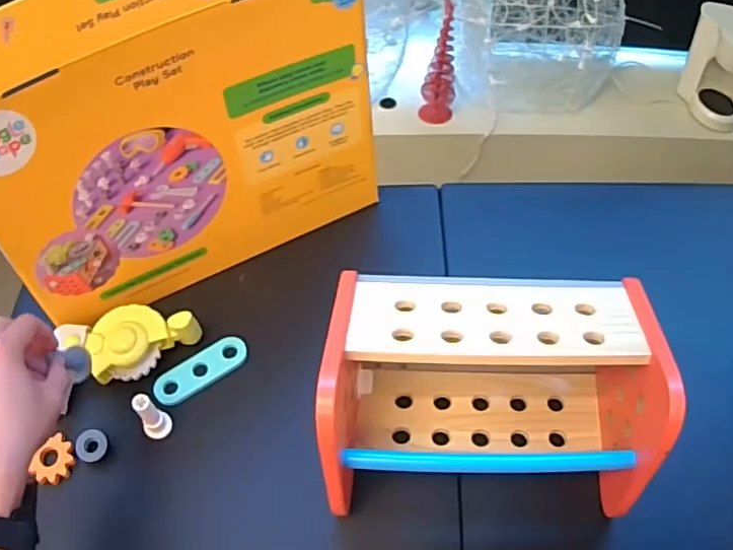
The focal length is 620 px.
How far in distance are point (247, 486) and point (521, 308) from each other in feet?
0.94

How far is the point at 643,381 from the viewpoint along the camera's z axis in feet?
1.39

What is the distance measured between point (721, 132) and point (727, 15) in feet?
0.90

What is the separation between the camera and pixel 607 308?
45.5 centimetres

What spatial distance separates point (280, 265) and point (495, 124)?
77.1 centimetres

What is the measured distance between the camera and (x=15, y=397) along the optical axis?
1.212 ft

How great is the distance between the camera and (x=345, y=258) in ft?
2.21

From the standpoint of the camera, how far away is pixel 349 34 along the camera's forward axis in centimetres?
52.8

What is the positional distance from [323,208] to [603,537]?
0.44 m

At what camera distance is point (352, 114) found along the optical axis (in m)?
0.60

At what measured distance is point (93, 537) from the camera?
49.7cm

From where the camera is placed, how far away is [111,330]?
1.904 ft

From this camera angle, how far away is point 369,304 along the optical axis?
474mm

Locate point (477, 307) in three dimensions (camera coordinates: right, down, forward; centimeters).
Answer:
(8.4, 2.5, 46.8)

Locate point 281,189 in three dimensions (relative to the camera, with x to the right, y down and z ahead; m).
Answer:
(-0.086, -0.086, 0.623)

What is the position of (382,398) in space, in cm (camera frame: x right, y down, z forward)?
(1.4, 11.1, 55.4)

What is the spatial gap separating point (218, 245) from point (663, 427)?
1.503ft
